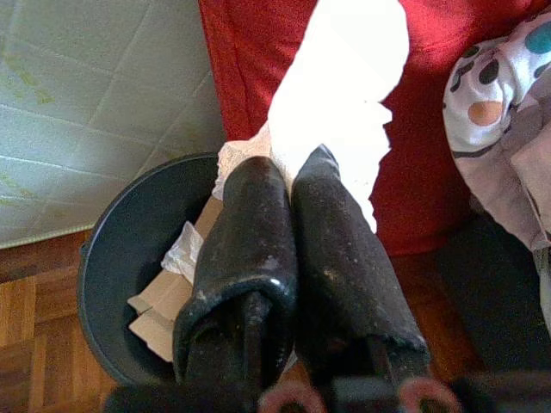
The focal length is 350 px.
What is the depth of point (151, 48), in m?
0.392
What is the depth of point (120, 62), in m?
0.397
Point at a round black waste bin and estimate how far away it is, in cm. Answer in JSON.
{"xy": [139, 227], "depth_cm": 46.6}
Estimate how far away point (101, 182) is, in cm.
60.1
